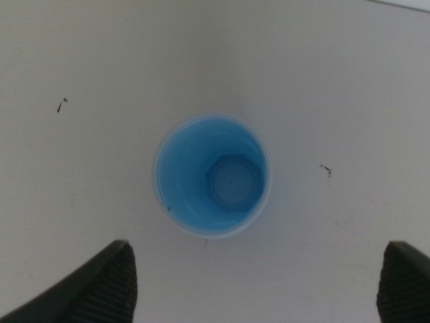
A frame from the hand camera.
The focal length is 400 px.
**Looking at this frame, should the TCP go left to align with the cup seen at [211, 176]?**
yes

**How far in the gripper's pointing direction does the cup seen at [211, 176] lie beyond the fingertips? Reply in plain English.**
Around 18.8 cm to go.

